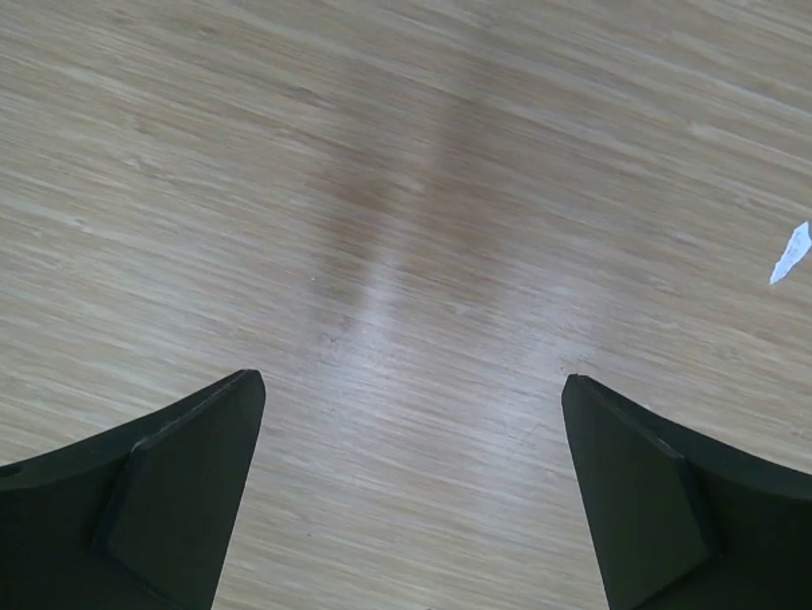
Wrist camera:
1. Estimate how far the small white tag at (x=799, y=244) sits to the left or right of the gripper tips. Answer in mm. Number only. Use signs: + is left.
-174
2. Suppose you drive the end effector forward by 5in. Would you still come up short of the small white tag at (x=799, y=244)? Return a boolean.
False
